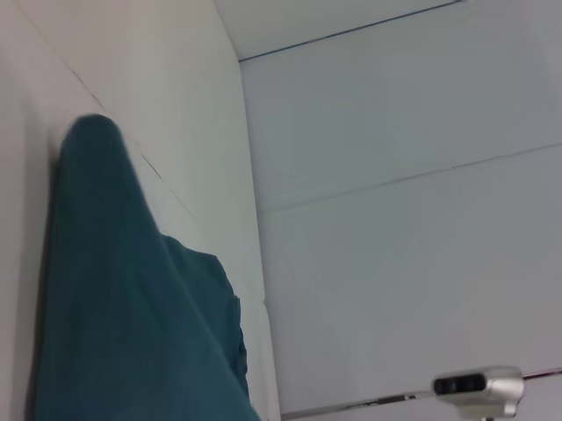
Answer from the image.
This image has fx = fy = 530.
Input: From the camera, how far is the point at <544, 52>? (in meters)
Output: Estimated at 0.999 m.
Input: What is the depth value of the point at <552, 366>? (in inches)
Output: Roughly 30.9 in.
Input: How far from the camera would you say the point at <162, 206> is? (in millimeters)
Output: That's 540 mm.
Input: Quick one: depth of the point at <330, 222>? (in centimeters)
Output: It's about 97.3 cm away.
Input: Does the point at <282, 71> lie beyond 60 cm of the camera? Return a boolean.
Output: true
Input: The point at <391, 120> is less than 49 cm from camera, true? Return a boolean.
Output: false
